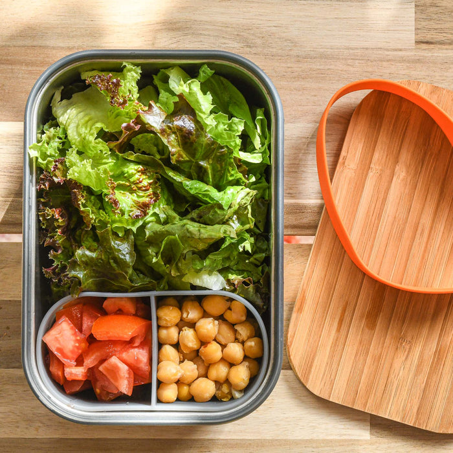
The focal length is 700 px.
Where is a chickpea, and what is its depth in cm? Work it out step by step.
Location: (215, 304)
Edge pixels: (201, 303), (229, 305)
Apparent size = sqrt((229 - 201)^2 + (305 - 303)^2) = 28 px
True size: about 1.4 cm
Distance = focal length * true size / apparent size = 700 * 1.4 / 28 = 35.0 cm
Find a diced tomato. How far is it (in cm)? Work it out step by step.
Location: (121, 328)
Edge pixels: (92, 327), (150, 328)
Apparent size = sqrt((150 - 92)^2 + (328 - 327)^2) = 58 px
True size: about 2.8 cm
Distance = focal length * true size / apparent size = 700 * 2.8 / 58 = 33.8 cm
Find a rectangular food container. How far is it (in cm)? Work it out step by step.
Location: (40, 288)
Edge pixels: (138, 422), (159, 52)
Apparent size = sqrt((159 - 138)^2 + (422 - 52)^2) = 371 px
True size: about 17.9 cm
Distance = focal length * true size / apparent size = 700 * 17.9 / 371 = 33.8 cm
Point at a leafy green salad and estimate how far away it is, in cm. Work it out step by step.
Location: (155, 185)
Edge pixels: (39, 138), (268, 233)
Apparent size = sqrt((268 - 39)^2 + (233 - 138)^2) = 248 px
True size: about 11.8 cm
Distance = focal length * true size / apparent size = 700 * 11.8 / 248 = 33.3 cm
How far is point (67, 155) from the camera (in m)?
0.329
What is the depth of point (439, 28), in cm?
37.7
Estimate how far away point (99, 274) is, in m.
0.337
